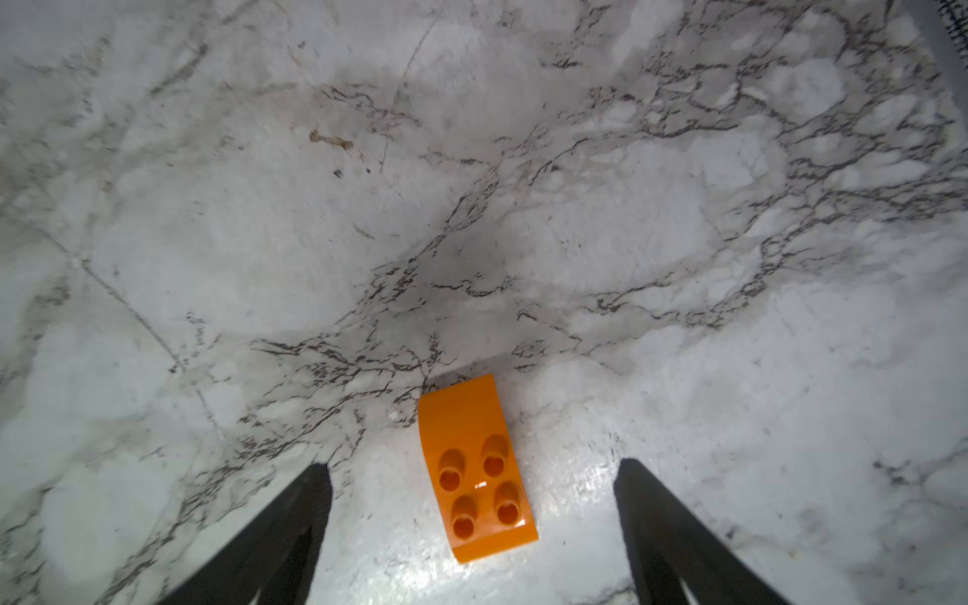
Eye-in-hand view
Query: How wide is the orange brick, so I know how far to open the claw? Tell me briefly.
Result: Around 31 mm, I'd say.
